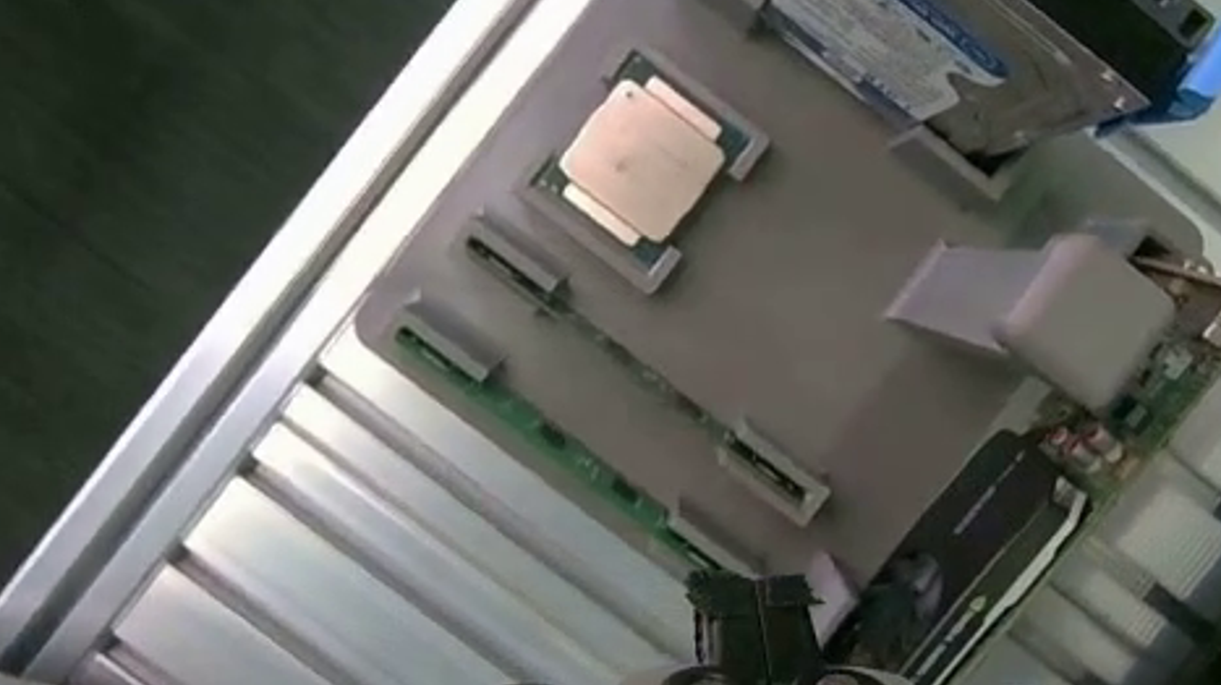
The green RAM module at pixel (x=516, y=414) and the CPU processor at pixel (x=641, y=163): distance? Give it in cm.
9.0 cm
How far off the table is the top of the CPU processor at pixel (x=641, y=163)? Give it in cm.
2.3 cm
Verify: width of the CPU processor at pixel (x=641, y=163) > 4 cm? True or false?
True
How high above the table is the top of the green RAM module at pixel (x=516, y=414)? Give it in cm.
3.1 cm
